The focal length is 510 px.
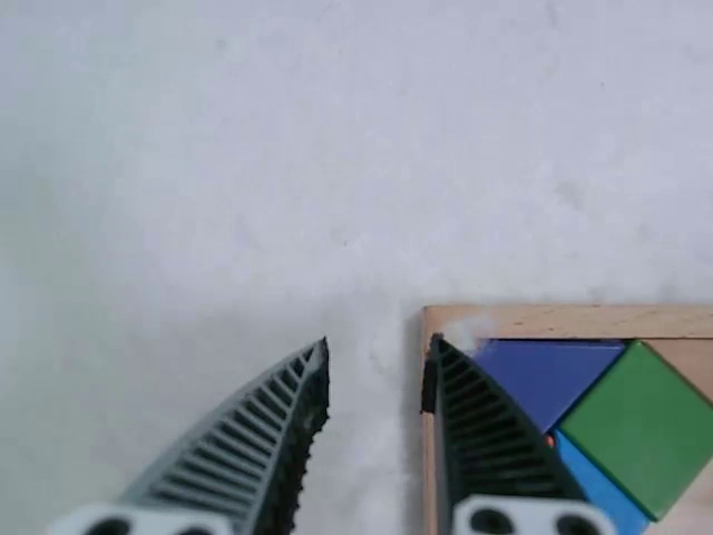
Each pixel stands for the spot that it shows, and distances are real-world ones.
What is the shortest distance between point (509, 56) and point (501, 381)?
0.102 m

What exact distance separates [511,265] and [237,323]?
82 mm

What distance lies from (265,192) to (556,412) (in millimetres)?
101

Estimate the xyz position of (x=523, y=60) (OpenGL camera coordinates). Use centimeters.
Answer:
(5.7, 6.4, -16.3)

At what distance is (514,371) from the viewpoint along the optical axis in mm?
133

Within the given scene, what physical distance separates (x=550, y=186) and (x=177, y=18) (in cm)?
13.1

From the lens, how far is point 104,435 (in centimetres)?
14.1

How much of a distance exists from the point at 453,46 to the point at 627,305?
3.75 inches

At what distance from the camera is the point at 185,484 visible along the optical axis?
0.281ft

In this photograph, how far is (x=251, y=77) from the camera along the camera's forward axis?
0.534ft

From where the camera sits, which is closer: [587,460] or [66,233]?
[587,460]

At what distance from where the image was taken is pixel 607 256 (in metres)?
0.149

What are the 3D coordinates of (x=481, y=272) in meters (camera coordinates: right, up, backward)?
(0.040, -0.003, -0.149)

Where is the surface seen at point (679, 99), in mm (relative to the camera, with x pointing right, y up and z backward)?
(104, 51, -159)

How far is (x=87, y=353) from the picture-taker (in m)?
0.146

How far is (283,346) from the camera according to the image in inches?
5.71

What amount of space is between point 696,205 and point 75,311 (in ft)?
0.610

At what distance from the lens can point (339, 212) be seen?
153 mm

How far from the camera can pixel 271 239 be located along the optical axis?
5.97 inches
